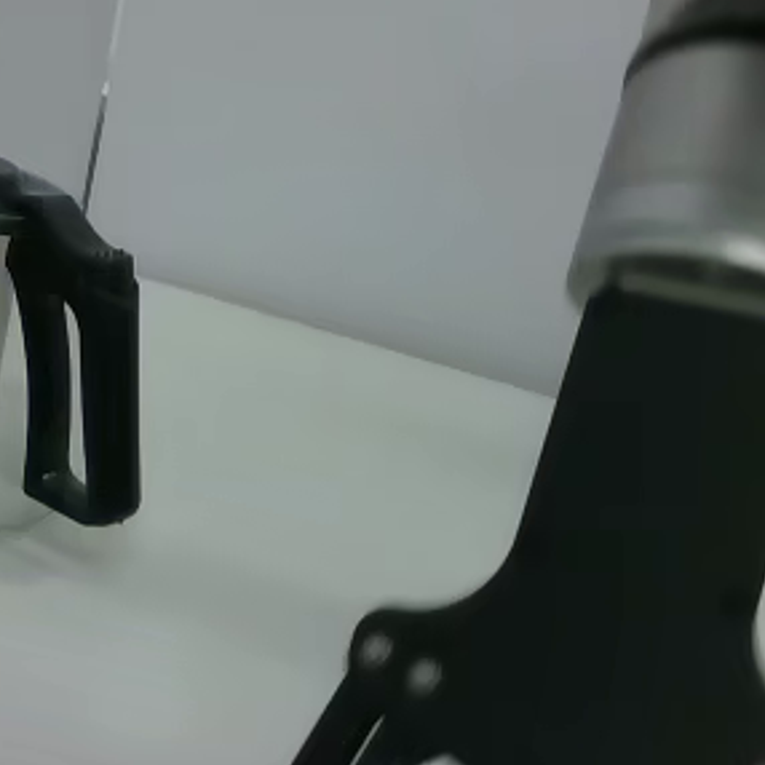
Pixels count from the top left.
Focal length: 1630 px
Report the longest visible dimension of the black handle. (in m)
0.110
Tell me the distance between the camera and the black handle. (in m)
0.516
